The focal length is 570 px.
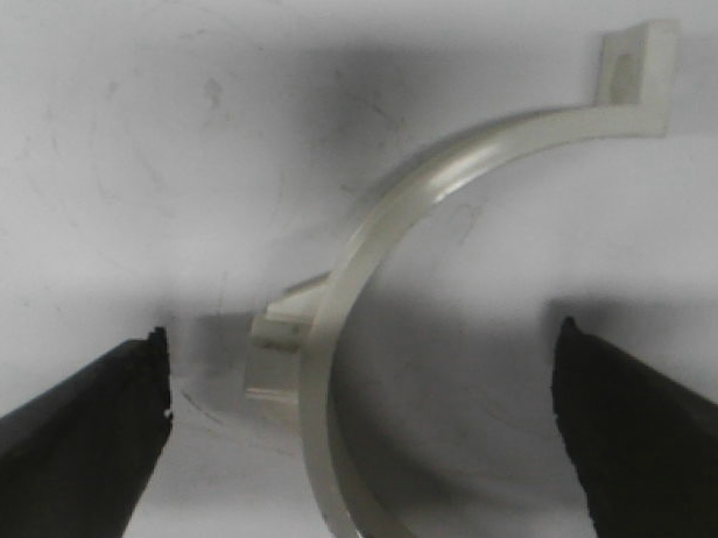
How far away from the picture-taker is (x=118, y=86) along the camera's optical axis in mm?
122

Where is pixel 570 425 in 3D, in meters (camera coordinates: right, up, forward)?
(0.038, -0.028, 0.104)

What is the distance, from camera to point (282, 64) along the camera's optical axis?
12.1 centimetres

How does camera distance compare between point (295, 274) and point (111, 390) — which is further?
point (295, 274)

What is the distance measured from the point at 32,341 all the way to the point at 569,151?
0.129 metres

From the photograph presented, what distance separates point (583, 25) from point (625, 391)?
0.252 feet

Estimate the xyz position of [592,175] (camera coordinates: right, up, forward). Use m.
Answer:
(0.051, 0.021, 0.125)

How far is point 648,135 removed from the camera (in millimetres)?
114

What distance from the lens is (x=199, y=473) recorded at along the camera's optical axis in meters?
0.140

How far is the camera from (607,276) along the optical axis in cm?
13.0

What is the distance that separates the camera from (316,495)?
12.1 cm

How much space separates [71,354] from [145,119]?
5.7 centimetres

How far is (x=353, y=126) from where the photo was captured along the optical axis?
4.85 inches

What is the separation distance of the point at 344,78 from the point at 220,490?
0.101 meters

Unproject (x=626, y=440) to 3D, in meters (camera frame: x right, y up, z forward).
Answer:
(0.040, -0.025, 0.087)

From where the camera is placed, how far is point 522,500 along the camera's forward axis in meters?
0.141

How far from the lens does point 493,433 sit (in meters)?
0.138

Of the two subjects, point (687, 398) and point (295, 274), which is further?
point (295, 274)

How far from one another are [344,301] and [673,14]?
0.091 meters

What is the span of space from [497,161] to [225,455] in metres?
0.092
